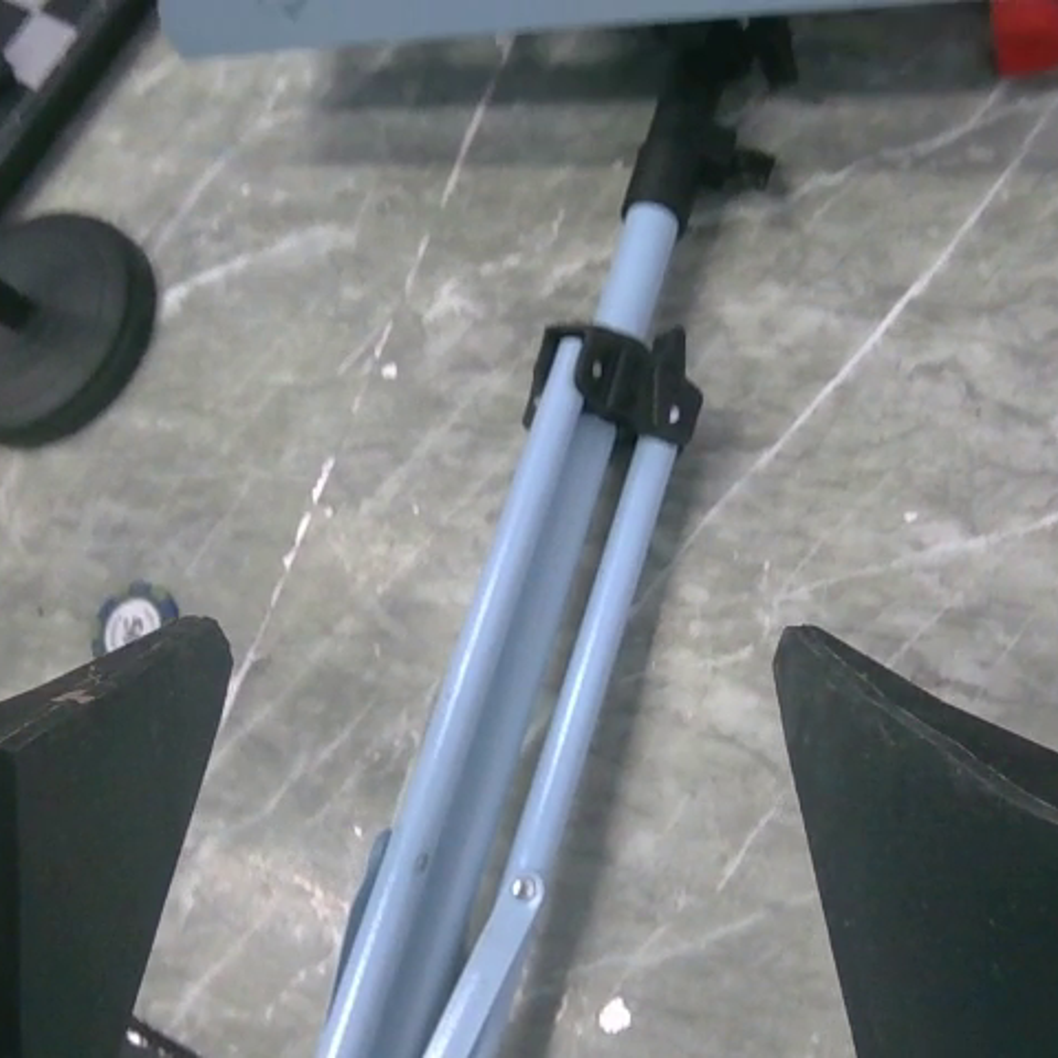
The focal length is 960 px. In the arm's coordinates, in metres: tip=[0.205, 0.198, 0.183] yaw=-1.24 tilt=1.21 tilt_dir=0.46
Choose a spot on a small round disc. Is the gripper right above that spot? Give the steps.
Small round disc: pixel (29, 380)
Spot straight below the gripper: (686, 746)
Gap right in the image ~ -0.275 m
Gap up in the image ~ 0.161 m
Image right, in the arm's axes = (cos(yaw), sin(yaw)) = (cos(-1.24), sin(-1.24)) = (0.325, -0.946)
Image up, in the arm's axes = (-sin(yaw), cos(yaw)) = (0.946, 0.325)
Move = gap right * image right + gap up * image up = -0.275 * (0.325, -0.946) + 0.161 * (0.946, 0.325) = (0.063, 0.312) m
New position = tip + move = (0.205, 0.198) + (0.063, 0.312) = (0.268, 0.510) m
Distance to move = sqrt(0.063**2 + 0.312**2) = 0.318 m
Lined up (within 0.02 m)? 0.318 >= 0.02, so no
